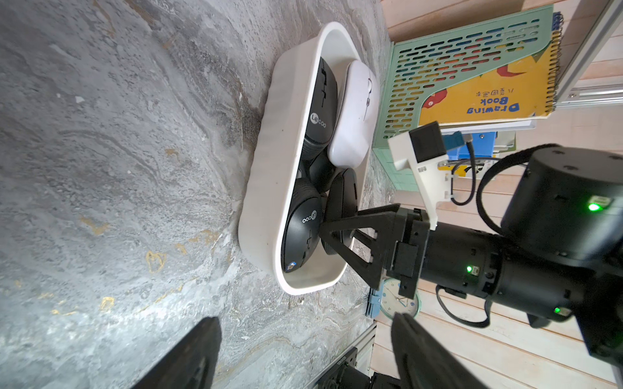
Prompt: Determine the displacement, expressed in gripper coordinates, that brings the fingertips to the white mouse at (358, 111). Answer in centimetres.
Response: right by 5.9 cm, up by 6.0 cm and forward by 19.9 cm

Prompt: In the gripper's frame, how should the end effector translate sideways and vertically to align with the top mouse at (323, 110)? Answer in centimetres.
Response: right by 1.7 cm and up by 6.5 cm

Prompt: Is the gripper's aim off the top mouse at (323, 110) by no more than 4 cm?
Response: no

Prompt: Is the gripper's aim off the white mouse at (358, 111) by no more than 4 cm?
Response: no

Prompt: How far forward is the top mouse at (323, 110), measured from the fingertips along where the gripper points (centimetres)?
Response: 15.8 cm

